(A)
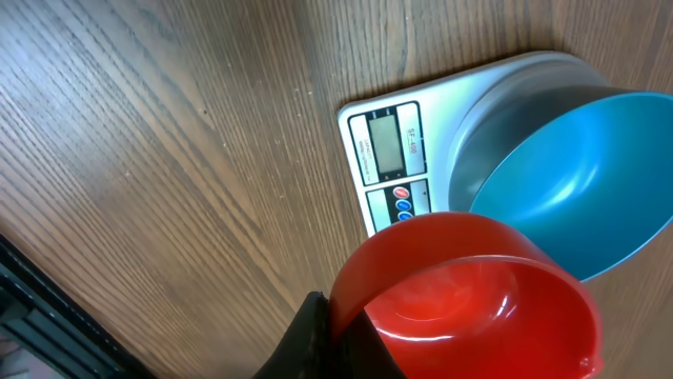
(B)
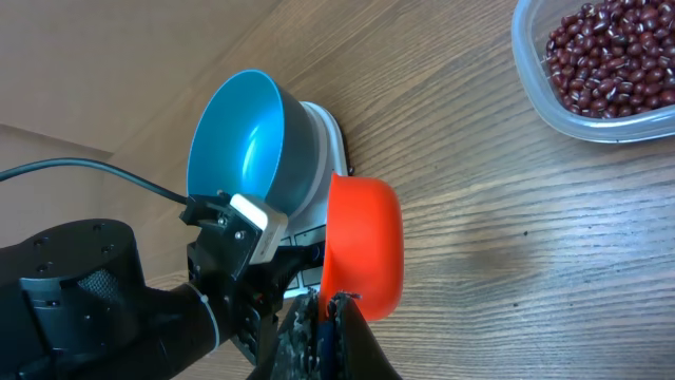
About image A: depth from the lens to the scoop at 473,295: 108 mm
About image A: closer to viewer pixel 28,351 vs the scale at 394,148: the scale at 394,148
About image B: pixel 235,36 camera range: 591 mm
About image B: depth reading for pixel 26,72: 622 mm
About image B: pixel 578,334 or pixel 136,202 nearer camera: pixel 578,334
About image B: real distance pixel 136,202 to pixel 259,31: 478 mm
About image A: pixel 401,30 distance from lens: 248 mm
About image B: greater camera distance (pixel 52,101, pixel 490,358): pixel 52,101
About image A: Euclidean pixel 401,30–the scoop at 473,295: 205 mm
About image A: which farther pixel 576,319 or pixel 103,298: pixel 103,298
